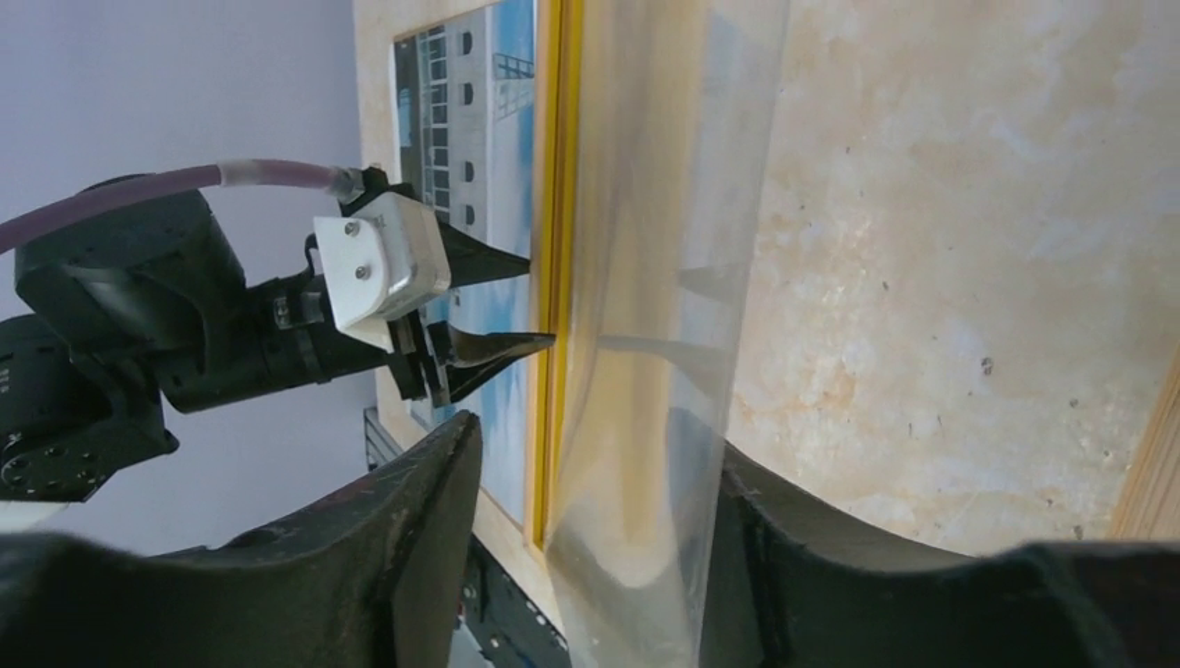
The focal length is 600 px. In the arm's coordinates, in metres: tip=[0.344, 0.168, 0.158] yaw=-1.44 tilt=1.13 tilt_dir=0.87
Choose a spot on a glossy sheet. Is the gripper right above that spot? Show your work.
Glossy sheet: pixel (682, 56)
Going straight down, the gripper lands at: (880, 364)
Offset right in the picture ≈ -0.101 m
Offset up in the picture ≈ 0.136 m
Picture right, in the arm's axes = (cos(yaw), sin(yaw)) = (cos(-1.44), sin(-1.44)) = (0.130, -0.991)
Picture up, in the arm's axes = (-sin(yaw), cos(yaw)) = (0.991, 0.130)
Move = offset right × picture right + offset up × picture up = -0.101 × (0.130, -0.991) + 0.136 × (0.991, 0.130) = (0.122, 0.118) m
Target = tip + move = (0.344, 0.168) + (0.122, 0.118) = (0.466, 0.286) m
Distance to move = √(0.122² + 0.118²) = 0.170 m
Lined up (within 0.02 m)? 0.170 ≥ 0.02, so no
